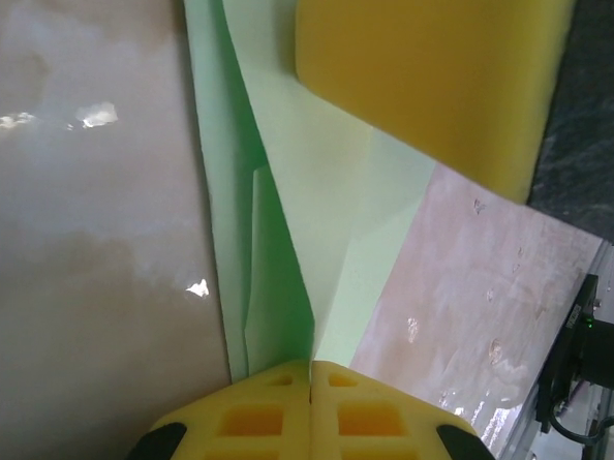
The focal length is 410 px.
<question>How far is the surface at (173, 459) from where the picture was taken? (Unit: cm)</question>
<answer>5.5</answer>
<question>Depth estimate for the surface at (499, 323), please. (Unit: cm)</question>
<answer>21.8</answer>
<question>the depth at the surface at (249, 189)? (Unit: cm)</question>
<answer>7.6</answer>
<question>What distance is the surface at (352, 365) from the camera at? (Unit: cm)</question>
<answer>11.4</answer>
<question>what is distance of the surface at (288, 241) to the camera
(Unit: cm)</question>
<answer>8.5</answer>
